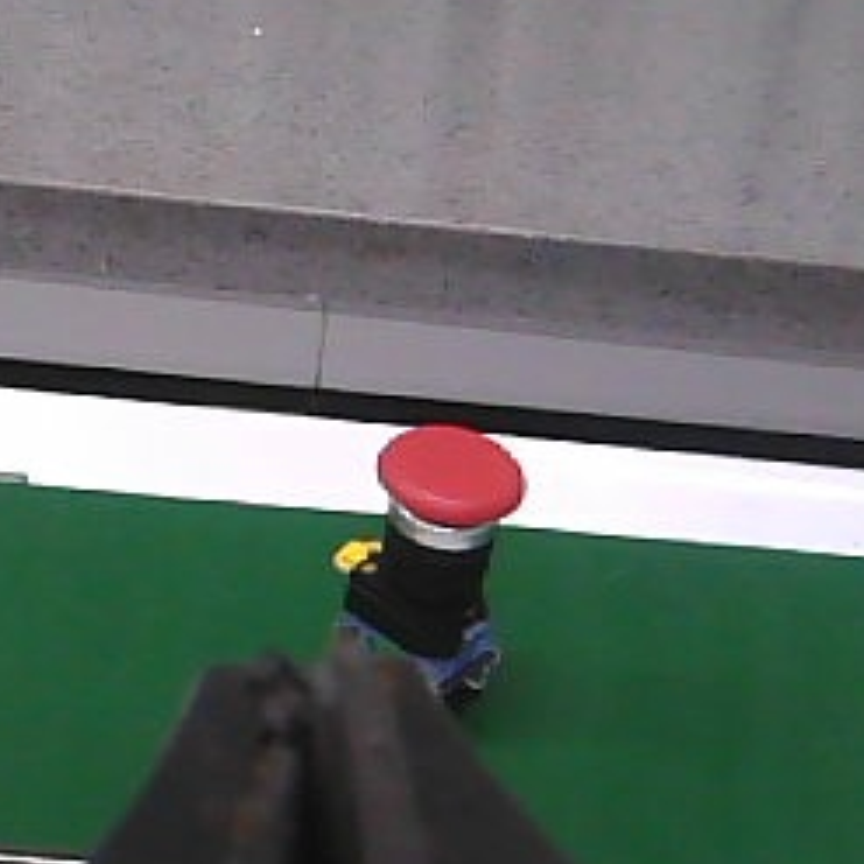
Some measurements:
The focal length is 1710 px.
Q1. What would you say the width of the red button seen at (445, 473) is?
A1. 36 millimetres

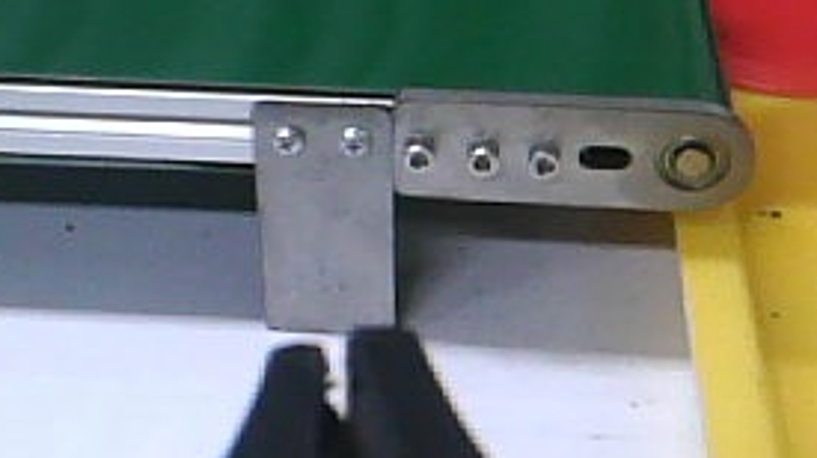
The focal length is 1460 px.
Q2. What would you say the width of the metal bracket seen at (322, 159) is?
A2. 33 millimetres

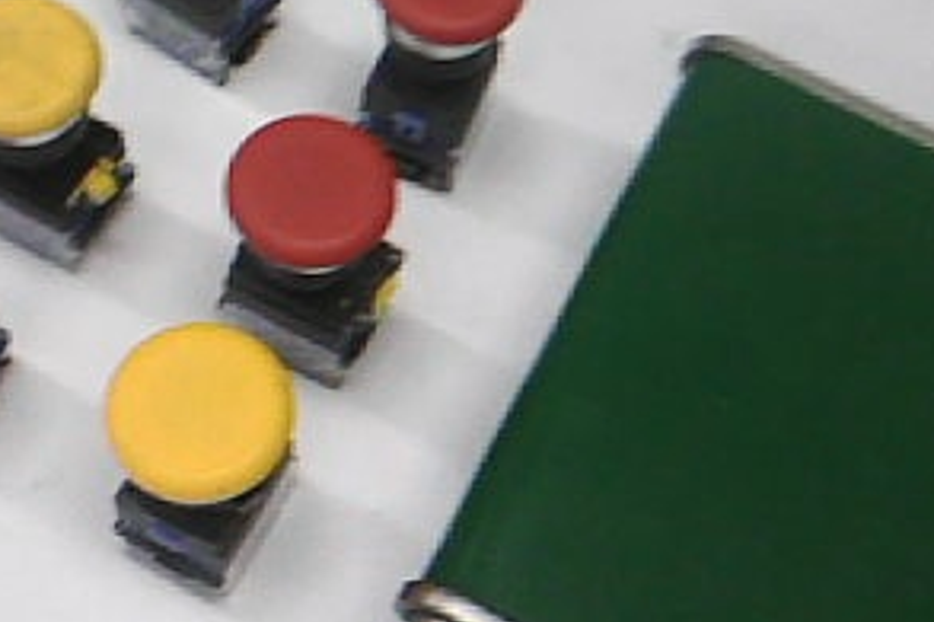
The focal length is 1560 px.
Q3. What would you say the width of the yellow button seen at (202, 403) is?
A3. 37 millimetres

